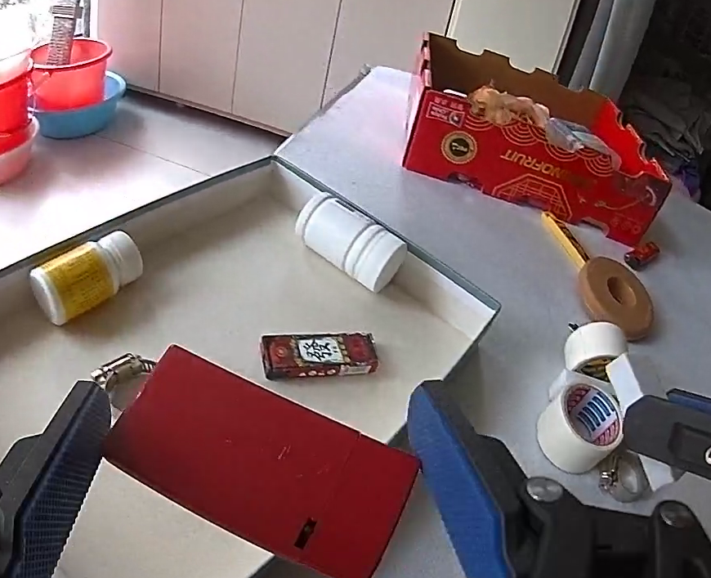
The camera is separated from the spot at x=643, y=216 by 48.1 centimetres.
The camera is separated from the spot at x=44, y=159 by 122.7 centimetres.
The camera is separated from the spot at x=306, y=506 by 10.1 centimetres.
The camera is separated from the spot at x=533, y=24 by 96.1 centimetres.
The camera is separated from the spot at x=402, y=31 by 117.2 centimetres.
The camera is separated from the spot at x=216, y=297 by 30.1 centimetres.
